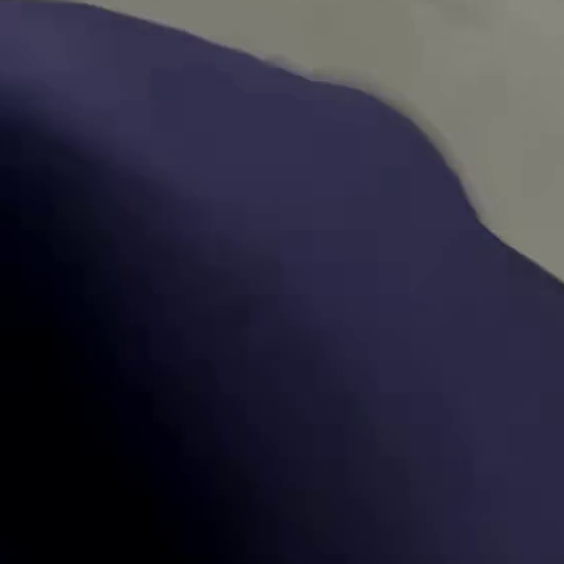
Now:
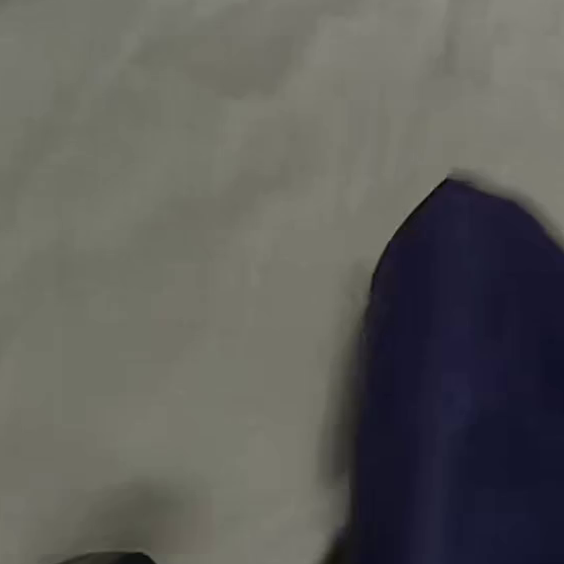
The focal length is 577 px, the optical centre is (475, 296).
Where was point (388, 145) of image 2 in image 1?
[548, 101]
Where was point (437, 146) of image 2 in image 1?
out of view
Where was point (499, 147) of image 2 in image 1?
out of view
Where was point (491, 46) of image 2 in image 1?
out of view
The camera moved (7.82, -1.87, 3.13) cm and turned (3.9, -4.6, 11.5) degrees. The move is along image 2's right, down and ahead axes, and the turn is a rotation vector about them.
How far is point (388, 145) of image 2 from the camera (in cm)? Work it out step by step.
Same point in image 1: (548, 101)
Lens distortion: too large to triangulate
Estimated depth ~ 24.6 cm
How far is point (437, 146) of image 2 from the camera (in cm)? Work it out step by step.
Same point in image 1: out of view, so can't triangulate
Estimated depth ~ 27.8 cm
